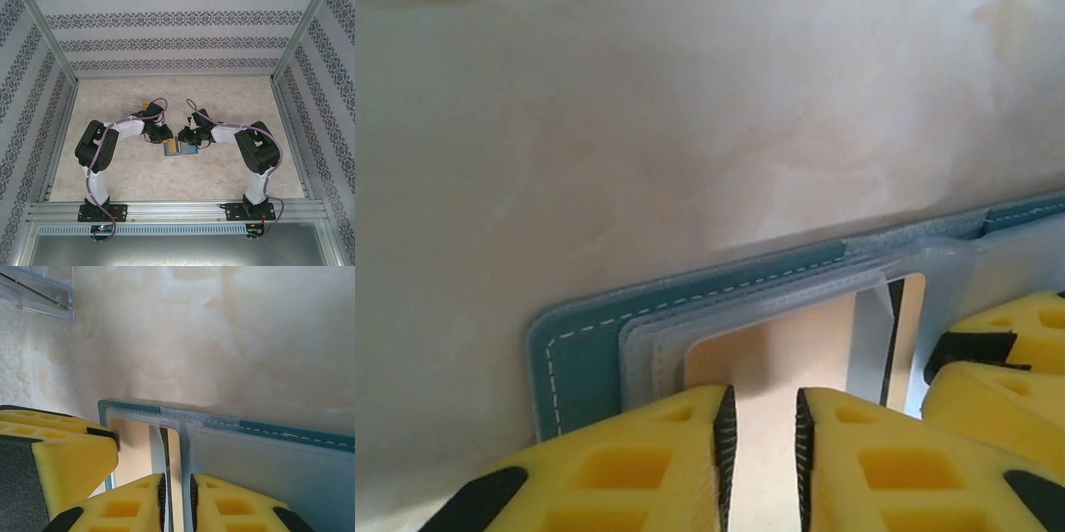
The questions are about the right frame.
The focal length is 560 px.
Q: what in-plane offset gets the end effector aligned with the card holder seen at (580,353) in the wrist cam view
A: Left 0.028 m, up 0.016 m.
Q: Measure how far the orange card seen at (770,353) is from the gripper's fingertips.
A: 0.011 m.
